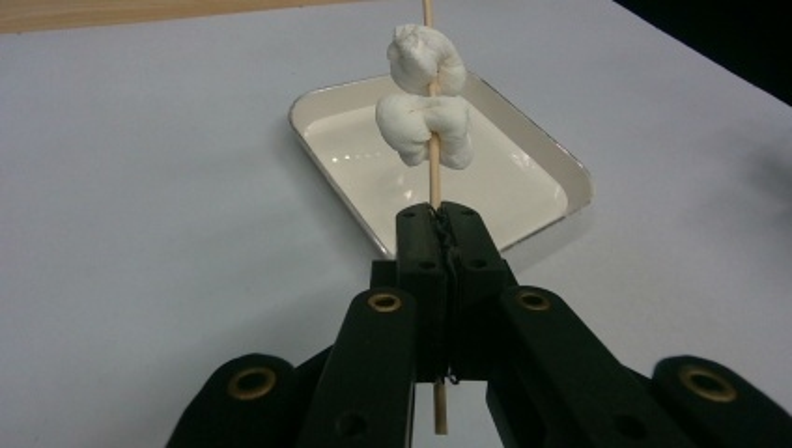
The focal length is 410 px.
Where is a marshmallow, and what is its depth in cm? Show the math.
Pixel: (424, 58)
Opposite edges: (391, 59), (460, 59)
Size in the image = 460 - 391 = 69 px
Real size ~ 1.7 cm
Distance = focal length * real size / size in the image = 410 * 1.7 / 69 = 10.1 cm
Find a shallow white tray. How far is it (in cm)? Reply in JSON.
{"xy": [523, 183], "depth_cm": 25.9}
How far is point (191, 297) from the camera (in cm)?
17.7
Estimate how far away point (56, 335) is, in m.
0.158
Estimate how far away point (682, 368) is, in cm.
5.8
